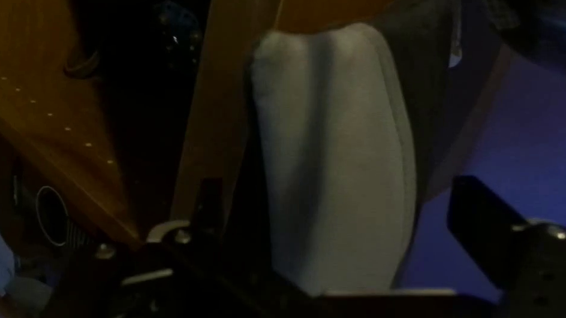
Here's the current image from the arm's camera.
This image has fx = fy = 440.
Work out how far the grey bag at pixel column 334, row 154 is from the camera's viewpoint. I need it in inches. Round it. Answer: 5
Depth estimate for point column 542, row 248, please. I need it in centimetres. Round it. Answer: 11
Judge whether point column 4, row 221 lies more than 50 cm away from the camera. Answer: Yep
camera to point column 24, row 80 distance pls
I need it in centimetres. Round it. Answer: 42
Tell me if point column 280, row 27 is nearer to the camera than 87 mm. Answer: Nope
